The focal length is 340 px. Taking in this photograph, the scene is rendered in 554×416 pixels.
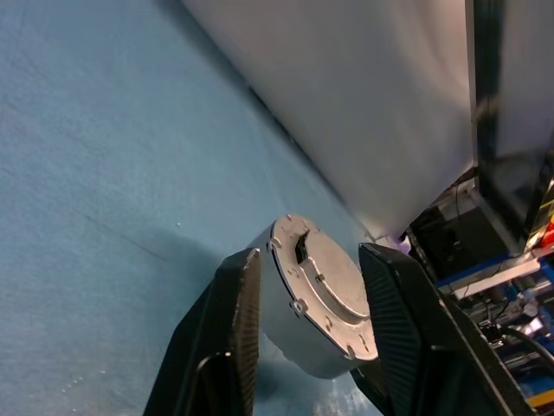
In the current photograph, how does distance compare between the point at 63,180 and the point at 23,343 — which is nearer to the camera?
the point at 23,343

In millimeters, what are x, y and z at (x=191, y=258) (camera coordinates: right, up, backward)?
(-50, -28, -199)

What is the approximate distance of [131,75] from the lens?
0.233 metres

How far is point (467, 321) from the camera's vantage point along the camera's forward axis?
0.218 feet

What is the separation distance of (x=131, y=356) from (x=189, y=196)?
0.371 feet

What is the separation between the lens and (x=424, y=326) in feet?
0.209

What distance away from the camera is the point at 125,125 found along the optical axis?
0.204m

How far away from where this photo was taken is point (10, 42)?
155 millimetres

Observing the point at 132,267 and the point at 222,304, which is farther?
the point at 132,267

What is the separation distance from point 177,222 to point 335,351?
11.9cm

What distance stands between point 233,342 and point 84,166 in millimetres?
137

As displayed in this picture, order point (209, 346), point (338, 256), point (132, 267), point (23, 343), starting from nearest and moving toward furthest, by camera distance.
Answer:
point (209, 346) → point (23, 343) → point (132, 267) → point (338, 256)

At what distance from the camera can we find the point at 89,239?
0.477ft

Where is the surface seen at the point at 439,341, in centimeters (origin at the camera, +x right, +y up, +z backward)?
(2.9, -2.4, -6.1)

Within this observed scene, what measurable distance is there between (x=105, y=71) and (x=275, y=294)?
0.177 meters

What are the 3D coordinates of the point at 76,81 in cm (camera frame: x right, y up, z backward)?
(-10.9, 7.1, -18.2)

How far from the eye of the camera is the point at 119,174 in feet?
0.590

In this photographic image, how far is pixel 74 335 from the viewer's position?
4.78 inches

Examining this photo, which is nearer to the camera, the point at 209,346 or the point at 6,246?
the point at 209,346

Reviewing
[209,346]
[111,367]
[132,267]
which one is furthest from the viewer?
[132,267]

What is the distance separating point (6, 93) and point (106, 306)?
10.1cm

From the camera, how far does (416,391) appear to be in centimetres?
6.5

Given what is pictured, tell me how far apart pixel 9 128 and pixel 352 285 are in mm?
163
